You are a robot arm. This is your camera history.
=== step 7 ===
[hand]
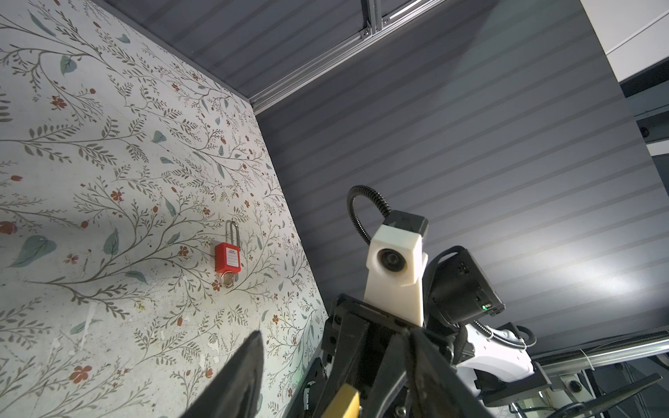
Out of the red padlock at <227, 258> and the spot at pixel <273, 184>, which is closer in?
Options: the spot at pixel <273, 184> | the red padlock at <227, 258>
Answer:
the red padlock at <227, 258>
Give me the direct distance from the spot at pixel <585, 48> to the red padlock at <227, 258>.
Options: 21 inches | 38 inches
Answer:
38 inches
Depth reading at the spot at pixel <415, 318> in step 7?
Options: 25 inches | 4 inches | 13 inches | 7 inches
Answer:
7 inches
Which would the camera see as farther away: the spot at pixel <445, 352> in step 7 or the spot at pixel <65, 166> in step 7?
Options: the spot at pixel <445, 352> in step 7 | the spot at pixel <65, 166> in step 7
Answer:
the spot at pixel <65, 166> in step 7
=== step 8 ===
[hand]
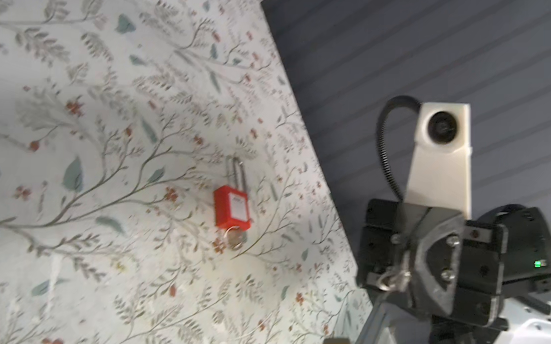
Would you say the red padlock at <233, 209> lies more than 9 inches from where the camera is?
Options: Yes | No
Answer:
Yes
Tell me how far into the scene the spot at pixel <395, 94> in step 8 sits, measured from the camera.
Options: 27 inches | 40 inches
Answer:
27 inches
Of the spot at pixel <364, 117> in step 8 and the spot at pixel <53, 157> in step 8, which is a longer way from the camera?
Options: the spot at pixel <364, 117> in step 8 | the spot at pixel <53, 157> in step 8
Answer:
the spot at pixel <364, 117> in step 8
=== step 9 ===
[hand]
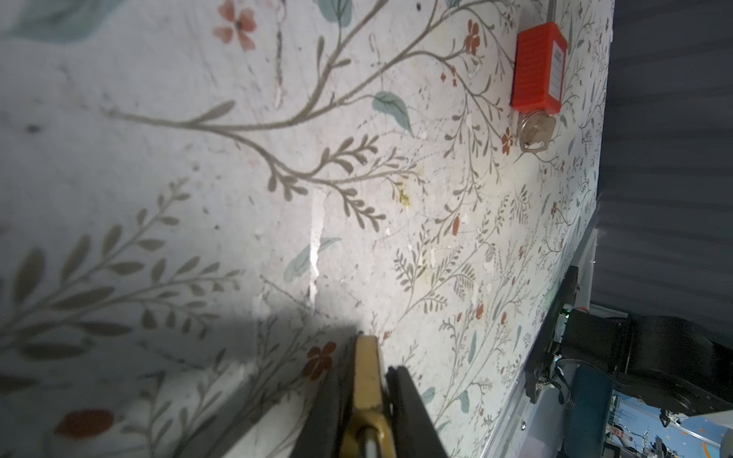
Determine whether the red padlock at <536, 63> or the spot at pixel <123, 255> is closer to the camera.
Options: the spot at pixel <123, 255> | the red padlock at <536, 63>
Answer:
the spot at pixel <123, 255>
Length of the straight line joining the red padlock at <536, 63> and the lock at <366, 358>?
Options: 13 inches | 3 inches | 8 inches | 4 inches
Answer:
8 inches
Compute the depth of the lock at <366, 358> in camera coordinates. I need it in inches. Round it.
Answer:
4 inches
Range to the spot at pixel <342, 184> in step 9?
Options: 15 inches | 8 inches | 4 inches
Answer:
4 inches
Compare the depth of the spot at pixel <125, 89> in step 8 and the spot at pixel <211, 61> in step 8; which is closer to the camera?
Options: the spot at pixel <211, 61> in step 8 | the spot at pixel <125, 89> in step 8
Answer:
the spot at pixel <125, 89> in step 8
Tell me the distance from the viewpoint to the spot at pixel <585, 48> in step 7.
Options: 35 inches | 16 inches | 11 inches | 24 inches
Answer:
24 inches
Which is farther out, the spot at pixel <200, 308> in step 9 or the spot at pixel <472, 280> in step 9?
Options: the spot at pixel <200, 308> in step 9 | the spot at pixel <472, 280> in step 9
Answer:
the spot at pixel <472, 280> in step 9
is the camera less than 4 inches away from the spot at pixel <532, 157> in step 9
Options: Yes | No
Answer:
No
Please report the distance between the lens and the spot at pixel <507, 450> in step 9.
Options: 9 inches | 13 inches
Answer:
13 inches
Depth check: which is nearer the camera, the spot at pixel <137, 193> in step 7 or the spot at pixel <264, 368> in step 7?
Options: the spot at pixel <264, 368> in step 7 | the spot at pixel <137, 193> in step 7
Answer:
the spot at pixel <137, 193> in step 7
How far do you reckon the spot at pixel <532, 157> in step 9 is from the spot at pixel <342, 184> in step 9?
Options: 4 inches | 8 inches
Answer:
8 inches
